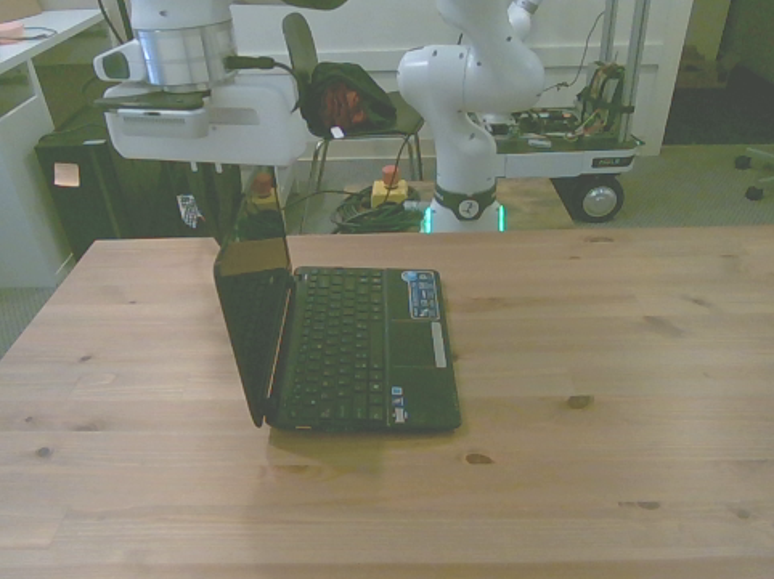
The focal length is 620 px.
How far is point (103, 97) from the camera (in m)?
0.593
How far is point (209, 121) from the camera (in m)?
0.576
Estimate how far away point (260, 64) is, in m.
0.545
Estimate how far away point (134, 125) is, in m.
0.606
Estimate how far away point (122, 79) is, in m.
0.566
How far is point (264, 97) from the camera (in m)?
0.546
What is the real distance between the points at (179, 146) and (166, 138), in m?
0.015
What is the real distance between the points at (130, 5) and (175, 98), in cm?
8.1
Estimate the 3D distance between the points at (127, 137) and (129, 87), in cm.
5.8
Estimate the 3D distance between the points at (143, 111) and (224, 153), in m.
0.090
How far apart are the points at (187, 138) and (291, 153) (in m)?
0.107
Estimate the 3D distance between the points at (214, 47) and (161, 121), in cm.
9.8
